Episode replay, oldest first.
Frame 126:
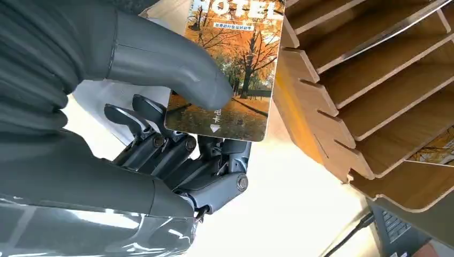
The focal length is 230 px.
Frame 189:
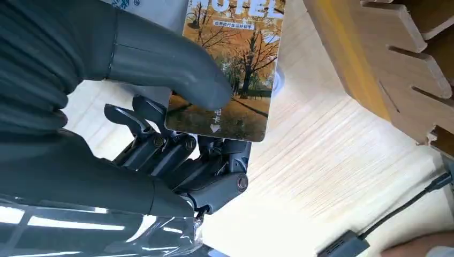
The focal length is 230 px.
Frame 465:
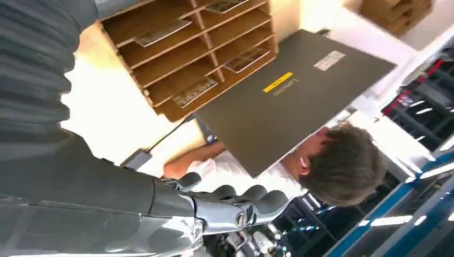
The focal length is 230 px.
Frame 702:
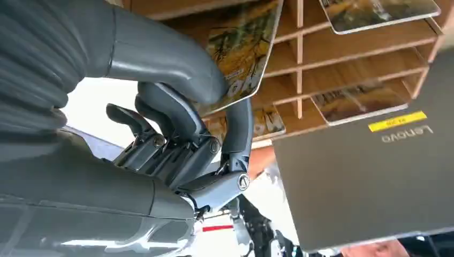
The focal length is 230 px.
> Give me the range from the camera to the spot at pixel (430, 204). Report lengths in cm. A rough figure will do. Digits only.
26
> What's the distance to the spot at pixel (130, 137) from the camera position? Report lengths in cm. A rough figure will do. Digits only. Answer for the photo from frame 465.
50
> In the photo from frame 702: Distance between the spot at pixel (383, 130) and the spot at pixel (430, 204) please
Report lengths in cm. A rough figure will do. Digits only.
11
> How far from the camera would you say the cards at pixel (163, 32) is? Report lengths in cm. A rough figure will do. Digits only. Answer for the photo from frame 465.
23
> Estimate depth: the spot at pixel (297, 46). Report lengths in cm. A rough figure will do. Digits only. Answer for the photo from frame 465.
55
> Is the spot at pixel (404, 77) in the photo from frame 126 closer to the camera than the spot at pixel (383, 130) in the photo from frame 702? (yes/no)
yes
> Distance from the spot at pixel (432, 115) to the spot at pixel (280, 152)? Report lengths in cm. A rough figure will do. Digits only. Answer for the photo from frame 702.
21
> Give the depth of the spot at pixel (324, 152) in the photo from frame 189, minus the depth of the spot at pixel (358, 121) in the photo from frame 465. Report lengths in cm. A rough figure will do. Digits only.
-258
